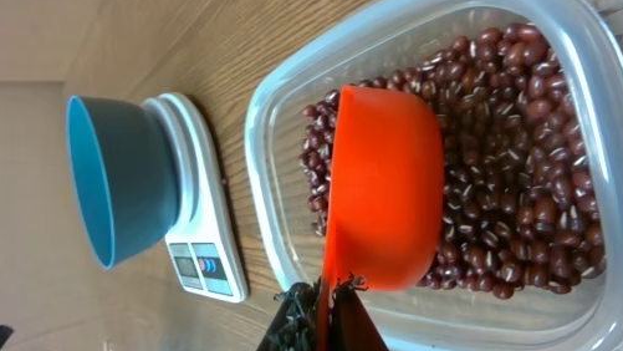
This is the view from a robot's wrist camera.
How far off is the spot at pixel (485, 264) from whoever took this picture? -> I'd say 0.144 meters.
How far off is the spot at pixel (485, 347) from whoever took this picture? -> I'd say 0.117 meters.
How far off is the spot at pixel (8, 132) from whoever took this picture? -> I'd say 0.969 meters.
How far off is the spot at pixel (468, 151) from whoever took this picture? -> I'd say 0.150 meters.
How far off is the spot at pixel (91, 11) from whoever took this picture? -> I'd say 0.672 meters.
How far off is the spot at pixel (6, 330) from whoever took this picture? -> I'd say 0.454 meters.
